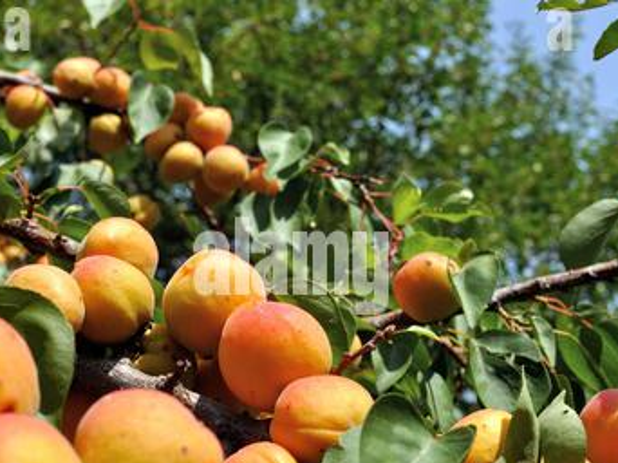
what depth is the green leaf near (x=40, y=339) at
0.592 m
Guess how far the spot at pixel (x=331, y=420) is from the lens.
0.601 m
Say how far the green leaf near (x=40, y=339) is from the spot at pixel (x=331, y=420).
0.121 m
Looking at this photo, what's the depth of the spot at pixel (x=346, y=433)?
0.591 m
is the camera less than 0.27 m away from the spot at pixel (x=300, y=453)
No
